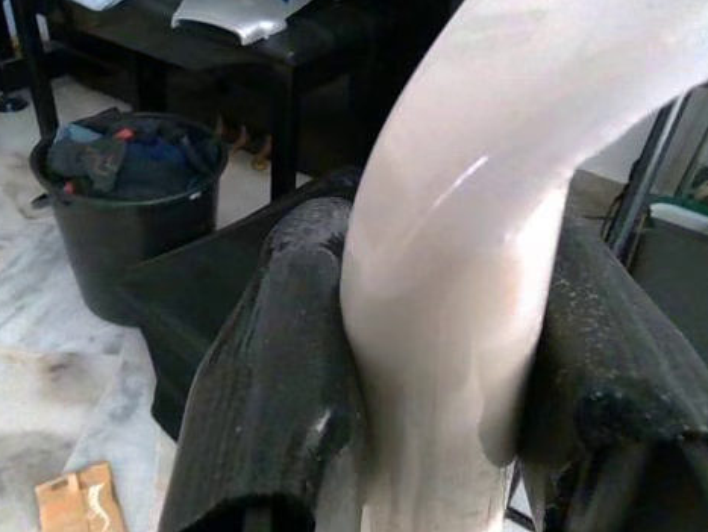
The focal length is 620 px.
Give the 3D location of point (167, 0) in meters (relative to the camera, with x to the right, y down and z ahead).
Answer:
(-0.295, -0.423, 0.933)

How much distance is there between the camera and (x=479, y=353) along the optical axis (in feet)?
0.195

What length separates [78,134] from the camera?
3.106ft

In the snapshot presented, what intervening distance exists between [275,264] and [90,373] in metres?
0.976

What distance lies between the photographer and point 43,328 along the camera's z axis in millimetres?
993

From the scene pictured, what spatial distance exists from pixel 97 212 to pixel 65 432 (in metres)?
0.318

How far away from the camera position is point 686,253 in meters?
0.728

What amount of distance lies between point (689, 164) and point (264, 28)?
72.6 centimetres

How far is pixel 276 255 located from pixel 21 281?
1.144m

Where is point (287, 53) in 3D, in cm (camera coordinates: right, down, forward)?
(-9.6, -31.3, 86.6)

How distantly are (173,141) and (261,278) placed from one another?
3.146 ft

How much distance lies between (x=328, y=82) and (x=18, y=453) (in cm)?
69.8

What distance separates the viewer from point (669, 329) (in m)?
0.060

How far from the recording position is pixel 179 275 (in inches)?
31.61

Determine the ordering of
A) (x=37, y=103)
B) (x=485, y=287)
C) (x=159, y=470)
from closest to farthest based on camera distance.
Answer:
(x=485, y=287)
(x=159, y=470)
(x=37, y=103)

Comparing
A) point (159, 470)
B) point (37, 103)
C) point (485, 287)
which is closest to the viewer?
point (485, 287)

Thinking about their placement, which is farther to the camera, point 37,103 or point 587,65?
point 37,103

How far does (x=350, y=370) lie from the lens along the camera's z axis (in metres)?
0.061

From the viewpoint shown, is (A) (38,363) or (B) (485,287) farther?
(A) (38,363)

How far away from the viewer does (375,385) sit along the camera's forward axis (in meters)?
0.066

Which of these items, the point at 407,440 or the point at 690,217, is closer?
the point at 407,440

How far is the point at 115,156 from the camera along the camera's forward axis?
35.22 inches

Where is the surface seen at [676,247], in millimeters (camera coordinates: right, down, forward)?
(397, -24, 733)
